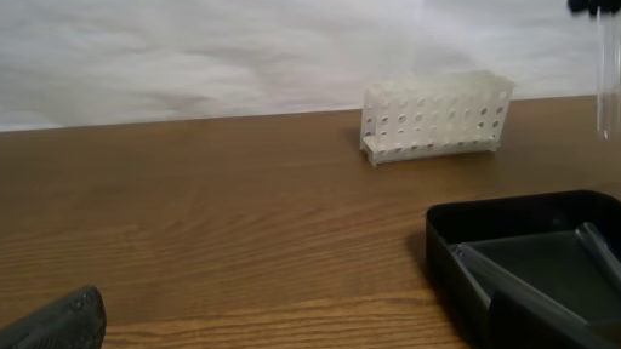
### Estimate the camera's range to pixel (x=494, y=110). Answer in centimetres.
about 49.1 centimeters

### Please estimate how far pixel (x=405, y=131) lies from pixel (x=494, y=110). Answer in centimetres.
about 11.3 centimeters

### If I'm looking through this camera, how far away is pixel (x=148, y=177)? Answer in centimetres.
about 47.4 centimeters

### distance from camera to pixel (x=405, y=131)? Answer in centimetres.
about 48.5 centimeters

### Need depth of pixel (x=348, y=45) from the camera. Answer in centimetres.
about 60.1 centimeters

